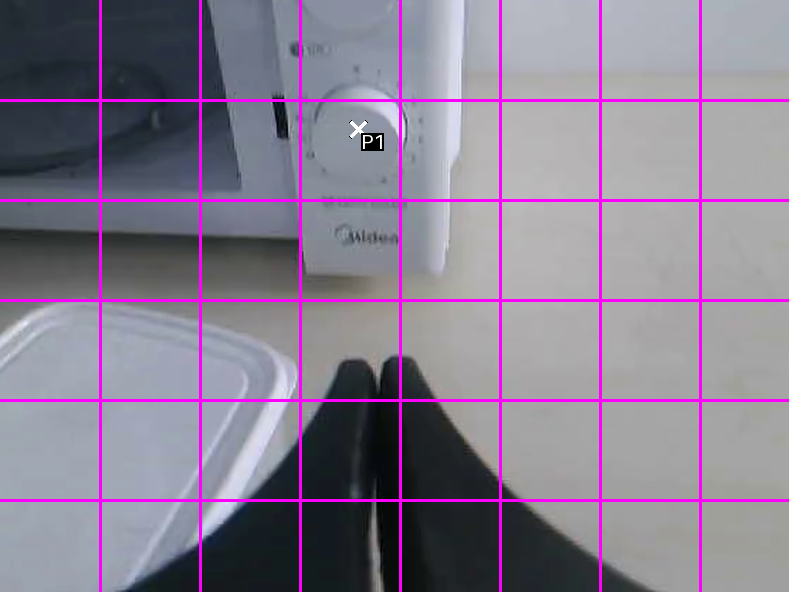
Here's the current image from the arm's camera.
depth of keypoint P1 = 33.2 cm
